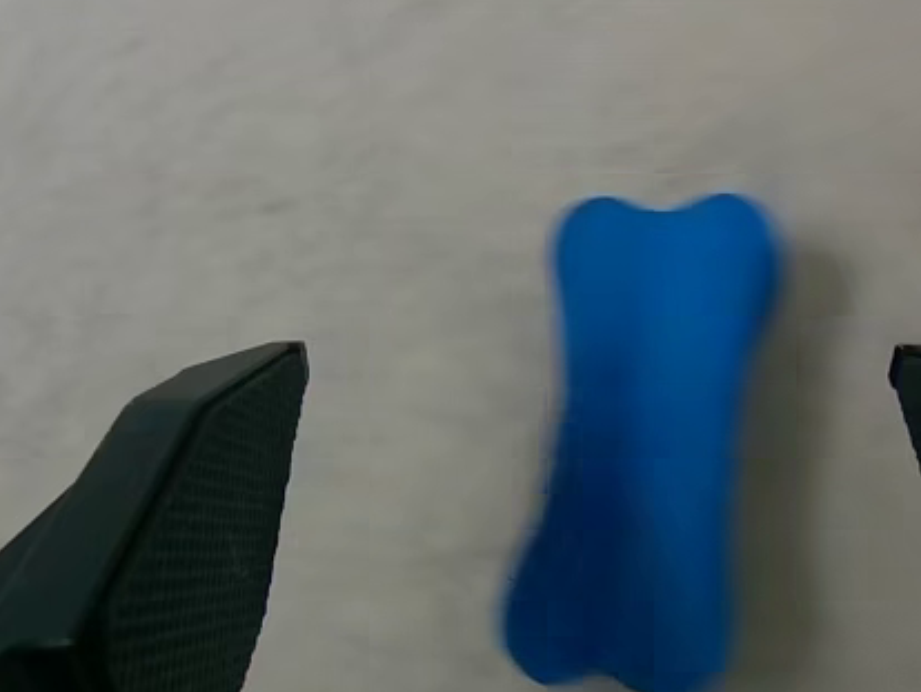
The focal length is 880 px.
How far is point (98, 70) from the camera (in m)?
0.224
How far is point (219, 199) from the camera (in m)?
0.206
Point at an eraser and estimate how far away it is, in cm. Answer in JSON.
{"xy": [644, 437], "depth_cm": 13.5}
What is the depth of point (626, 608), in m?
0.125
